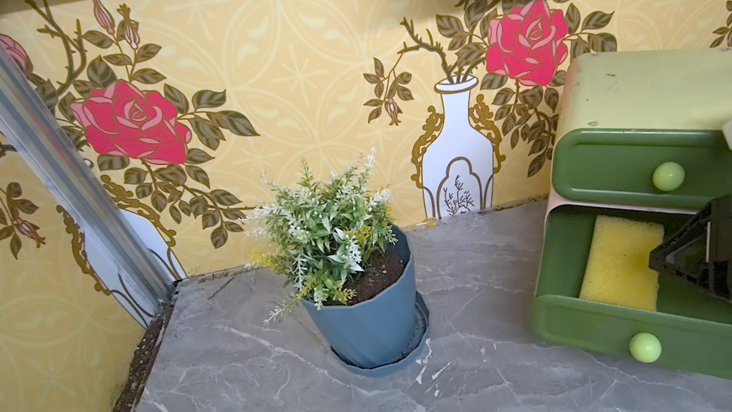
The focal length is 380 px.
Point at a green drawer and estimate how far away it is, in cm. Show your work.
Position in the image: (606, 162)
Endpoints: (663, 208), (664, 130)
Apparent span = √((664 − 663)² + (208 − 130)²) = 78 px
Physical span ≈ 6.2 cm
Depth = focal length × physical span / apparent span = 380 × 6.2 / 78 = 30.2 cm
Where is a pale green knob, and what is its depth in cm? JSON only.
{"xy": [644, 343], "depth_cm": 30.9}
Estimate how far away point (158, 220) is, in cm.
58.6
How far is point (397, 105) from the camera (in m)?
0.564
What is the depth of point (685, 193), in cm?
31.8
